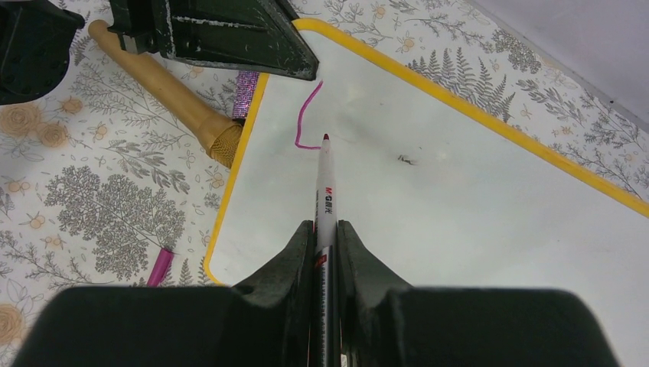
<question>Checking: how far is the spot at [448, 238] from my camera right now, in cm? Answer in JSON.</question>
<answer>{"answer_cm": 23.4}</answer>
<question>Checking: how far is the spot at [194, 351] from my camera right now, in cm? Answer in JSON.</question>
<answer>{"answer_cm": 3.1}</answer>
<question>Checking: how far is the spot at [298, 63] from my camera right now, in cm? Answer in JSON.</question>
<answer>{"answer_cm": 18.4}</answer>
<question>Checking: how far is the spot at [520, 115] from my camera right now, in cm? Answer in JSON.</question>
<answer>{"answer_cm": 44.1}</answer>
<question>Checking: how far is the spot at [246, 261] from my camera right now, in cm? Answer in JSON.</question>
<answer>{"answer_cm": 31.0}</answer>
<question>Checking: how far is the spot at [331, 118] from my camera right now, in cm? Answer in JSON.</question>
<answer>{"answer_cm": 20.5}</answer>
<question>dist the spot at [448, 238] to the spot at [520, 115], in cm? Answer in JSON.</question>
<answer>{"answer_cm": 30.2}</answer>
